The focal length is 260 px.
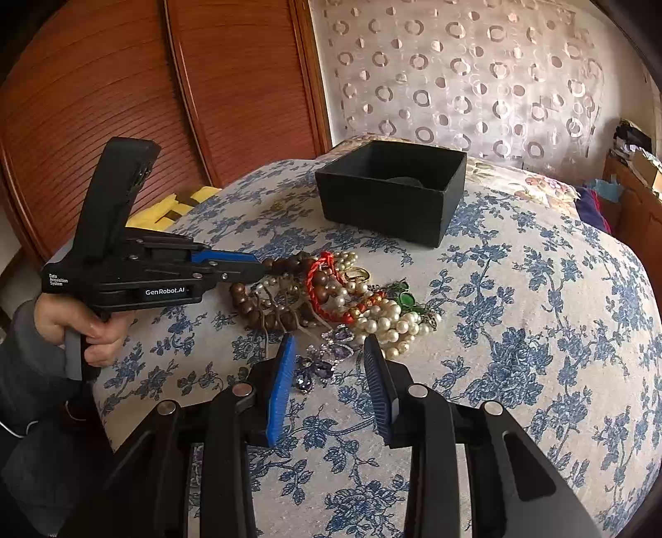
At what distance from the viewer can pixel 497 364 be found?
0.425 feet

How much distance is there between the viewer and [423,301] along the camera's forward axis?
177 mm

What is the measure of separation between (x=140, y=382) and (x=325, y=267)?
0.184 metres

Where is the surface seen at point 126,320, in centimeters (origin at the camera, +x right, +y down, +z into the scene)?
(-15.5, 3.2, 14.7)

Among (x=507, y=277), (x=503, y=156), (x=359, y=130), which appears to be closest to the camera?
(x=507, y=277)

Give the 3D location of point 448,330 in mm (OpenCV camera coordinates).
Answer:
(80, 34, 156)

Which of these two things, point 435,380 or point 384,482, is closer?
point 384,482

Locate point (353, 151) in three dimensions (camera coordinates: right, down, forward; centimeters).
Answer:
(2.7, -15.1, 27.4)

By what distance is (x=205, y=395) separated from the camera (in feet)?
0.481

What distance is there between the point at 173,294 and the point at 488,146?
2185 mm

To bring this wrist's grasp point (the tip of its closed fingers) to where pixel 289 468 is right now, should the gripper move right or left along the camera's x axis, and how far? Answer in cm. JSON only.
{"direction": "left", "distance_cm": 2.3}

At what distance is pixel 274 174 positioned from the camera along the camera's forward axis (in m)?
0.422

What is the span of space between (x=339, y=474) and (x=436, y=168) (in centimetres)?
31.2

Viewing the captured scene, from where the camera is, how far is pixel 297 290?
20.4cm

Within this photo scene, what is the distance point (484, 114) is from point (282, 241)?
2.033 m

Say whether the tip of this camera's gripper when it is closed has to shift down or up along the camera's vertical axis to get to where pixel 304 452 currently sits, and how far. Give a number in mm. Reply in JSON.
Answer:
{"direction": "down", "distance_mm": 58}

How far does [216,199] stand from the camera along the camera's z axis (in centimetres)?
39.0

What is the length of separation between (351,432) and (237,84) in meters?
1.166

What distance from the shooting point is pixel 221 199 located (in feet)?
1.266

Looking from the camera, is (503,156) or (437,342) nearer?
(437,342)

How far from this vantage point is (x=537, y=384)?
0.111m

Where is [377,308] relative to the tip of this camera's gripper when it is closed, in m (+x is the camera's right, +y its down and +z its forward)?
(0.029, -0.019, 0.027)

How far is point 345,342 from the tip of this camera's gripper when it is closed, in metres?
0.022

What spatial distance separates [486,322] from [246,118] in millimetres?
1131

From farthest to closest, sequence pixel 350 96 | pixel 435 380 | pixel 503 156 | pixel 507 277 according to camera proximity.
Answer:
1. pixel 350 96
2. pixel 503 156
3. pixel 507 277
4. pixel 435 380

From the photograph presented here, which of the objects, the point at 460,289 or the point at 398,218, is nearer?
the point at 460,289

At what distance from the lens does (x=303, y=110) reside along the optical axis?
1.140 metres
